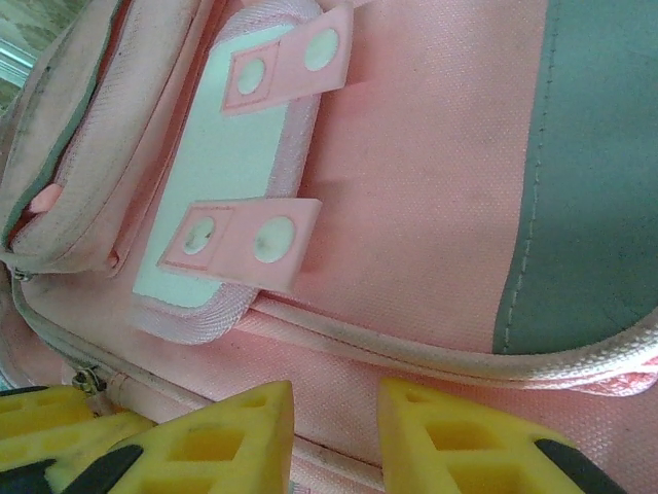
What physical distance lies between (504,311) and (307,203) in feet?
0.17

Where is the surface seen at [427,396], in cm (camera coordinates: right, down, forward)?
(1.9, 3.0, 8.0)

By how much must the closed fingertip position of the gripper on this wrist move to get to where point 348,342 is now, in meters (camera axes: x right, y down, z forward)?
(0.003, -0.013, 0.000)

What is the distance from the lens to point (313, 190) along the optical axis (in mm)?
116

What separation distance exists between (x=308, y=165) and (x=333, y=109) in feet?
0.06

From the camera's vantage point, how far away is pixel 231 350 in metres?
0.12

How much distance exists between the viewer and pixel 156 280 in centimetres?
13.5

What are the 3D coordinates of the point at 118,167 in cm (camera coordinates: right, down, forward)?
(-8.2, -3.1, 15.4)

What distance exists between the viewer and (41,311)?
0.603ft

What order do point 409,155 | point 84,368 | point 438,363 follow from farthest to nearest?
1. point 84,368
2. point 409,155
3. point 438,363

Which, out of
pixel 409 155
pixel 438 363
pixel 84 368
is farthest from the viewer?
pixel 84 368

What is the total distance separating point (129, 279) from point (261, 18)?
109 mm

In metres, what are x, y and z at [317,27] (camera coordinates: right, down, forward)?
(-0.004, -0.063, 0.115)

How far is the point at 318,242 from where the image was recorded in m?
0.11

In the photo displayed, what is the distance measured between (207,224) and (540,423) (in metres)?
0.10

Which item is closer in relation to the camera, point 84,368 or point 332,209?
point 332,209

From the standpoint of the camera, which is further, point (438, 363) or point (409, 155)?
point (409, 155)

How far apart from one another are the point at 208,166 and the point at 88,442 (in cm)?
9.2

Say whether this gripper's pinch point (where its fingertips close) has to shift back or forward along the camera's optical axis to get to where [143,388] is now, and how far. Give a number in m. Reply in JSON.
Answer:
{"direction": "forward", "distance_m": 0.041}

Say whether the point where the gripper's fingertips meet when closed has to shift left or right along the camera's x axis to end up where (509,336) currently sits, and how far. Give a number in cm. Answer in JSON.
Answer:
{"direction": "right", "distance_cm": 3.3}

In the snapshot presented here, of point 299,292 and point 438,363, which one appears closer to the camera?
point 438,363

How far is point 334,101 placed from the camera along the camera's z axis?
119 mm

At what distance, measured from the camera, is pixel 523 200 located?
82 millimetres

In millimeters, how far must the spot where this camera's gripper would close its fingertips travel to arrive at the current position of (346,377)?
6

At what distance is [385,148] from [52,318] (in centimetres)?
16.6

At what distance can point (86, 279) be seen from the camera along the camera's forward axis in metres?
0.17

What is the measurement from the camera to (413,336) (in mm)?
88
